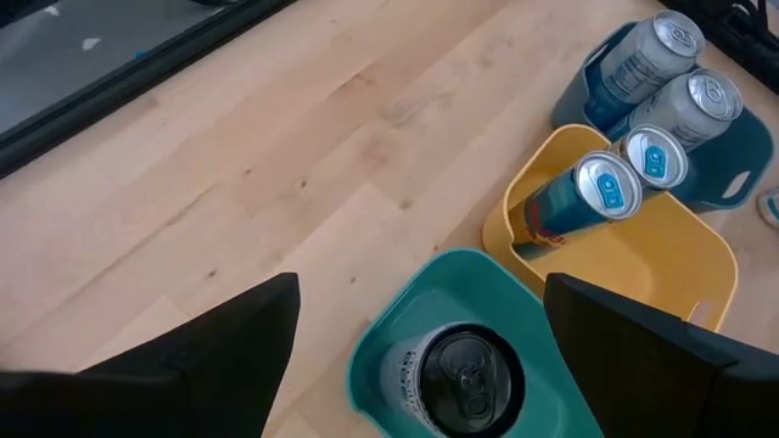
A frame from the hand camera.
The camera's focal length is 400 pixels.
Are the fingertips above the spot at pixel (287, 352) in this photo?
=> Yep.
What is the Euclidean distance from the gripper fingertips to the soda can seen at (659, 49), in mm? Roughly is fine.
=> From the end effector fingertips to the soda can seen at (659, 49) it is 382 mm.
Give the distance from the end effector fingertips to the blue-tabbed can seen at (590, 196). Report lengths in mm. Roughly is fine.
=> Distance from the claw tips to the blue-tabbed can seen at (590, 196) is estimated at 199 mm.
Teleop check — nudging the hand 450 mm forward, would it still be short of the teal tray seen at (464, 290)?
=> nope
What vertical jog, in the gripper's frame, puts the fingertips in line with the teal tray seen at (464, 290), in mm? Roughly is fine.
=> The TCP, moving up or down in the gripper's frame to center on the teal tray seen at (464, 290), needs to go 115 mm down.
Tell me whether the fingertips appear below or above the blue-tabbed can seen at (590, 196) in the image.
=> In the image, the fingertips are below the blue-tabbed can seen at (590, 196).
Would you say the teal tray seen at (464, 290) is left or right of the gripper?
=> To center on the teal tray seen at (464, 290), the arm must translate right.
